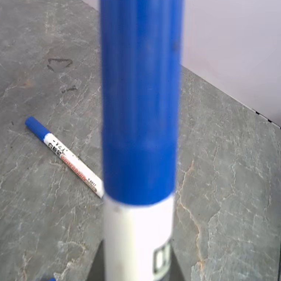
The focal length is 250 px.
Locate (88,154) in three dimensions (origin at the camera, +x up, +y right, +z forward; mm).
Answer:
(-15, -67, 318)

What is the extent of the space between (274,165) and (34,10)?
538 millimetres

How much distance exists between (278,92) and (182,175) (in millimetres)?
362

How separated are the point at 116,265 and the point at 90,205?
23.9 cm

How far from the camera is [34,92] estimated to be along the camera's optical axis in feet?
1.149

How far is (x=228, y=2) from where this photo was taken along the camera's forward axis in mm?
516

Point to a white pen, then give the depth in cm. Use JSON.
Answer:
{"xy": [137, 239], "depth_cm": 4.5}

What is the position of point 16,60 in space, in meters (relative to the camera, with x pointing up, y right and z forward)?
(0.121, -0.199, 0.377)

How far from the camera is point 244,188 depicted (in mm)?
380

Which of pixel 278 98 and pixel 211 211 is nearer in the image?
pixel 211 211

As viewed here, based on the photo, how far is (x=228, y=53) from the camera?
0.565 m

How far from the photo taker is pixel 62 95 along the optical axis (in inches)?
14.41

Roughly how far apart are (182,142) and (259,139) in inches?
6.82

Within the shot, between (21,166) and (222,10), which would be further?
(222,10)

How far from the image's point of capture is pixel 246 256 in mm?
312

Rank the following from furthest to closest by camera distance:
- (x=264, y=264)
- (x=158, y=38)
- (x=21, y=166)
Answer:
(x=264, y=264) > (x=21, y=166) > (x=158, y=38)

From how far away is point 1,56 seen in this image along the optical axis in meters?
0.370

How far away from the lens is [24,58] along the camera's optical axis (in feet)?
1.264
